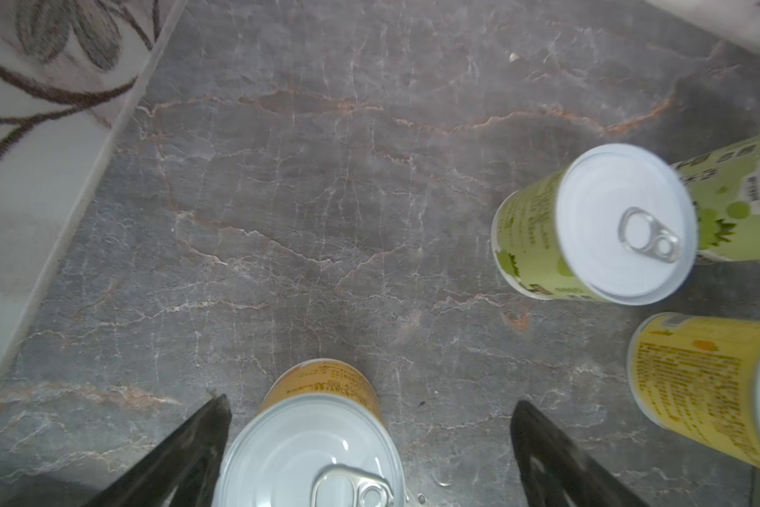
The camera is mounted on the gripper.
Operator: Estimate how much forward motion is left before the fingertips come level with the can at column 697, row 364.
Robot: 2.0 inches.
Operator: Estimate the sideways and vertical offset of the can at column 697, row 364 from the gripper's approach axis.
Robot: 7.3 inches right, 1.5 inches down.
